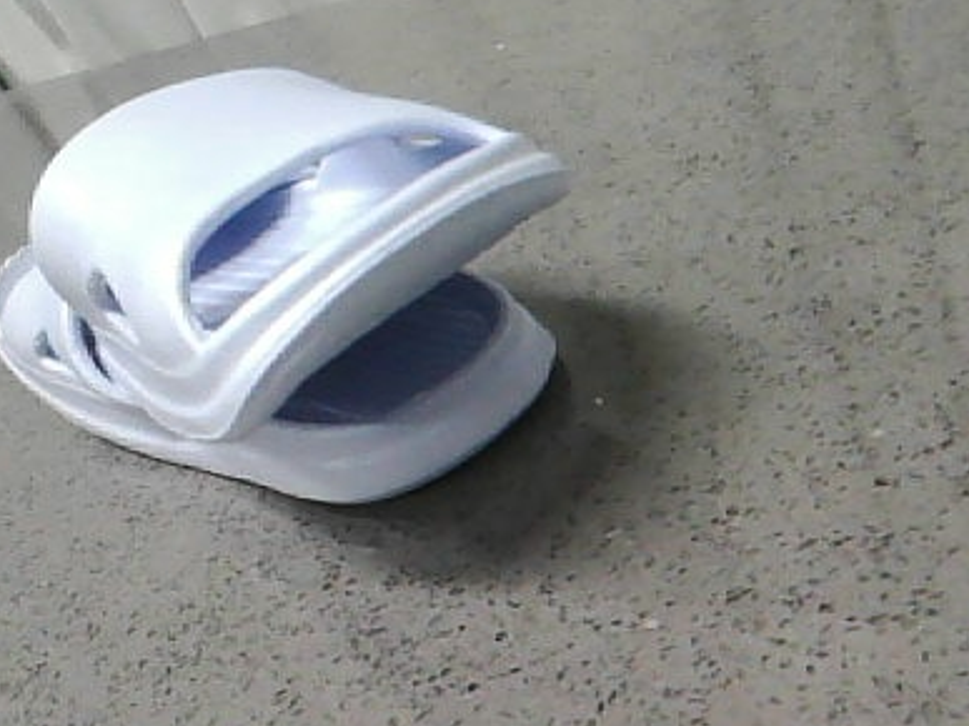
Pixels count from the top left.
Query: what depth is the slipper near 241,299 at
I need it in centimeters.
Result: approximately 23 cm
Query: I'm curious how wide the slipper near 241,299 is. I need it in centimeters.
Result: approximately 13 cm
